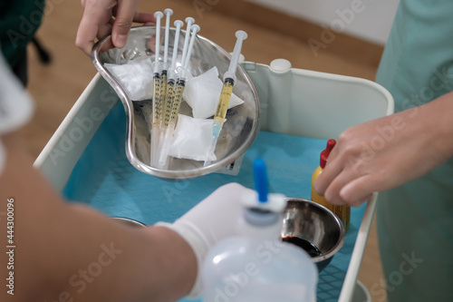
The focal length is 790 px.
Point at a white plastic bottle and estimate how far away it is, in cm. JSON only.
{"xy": [259, 258], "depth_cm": 63.9}
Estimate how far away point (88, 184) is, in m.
0.91
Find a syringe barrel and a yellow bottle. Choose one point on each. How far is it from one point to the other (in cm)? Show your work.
Syringe barrel: pixel (224, 101), depth ≈ 89.6 cm
Yellow bottle: pixel (321, 199), depth ≈ 86.2 cm
Offset in the image plane ≈ 15.2 cm
Depth offset = 89.6 - 86.2 = 3.4 cm
Straight-line distance = √(offset in the image plane² + depth offset²) = √(15.2² + 3.4²) = 15.6 cm
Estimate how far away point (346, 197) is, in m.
0.79
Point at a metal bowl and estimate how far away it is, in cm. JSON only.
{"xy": [198, 64], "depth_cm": 94.7}
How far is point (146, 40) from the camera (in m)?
0.95
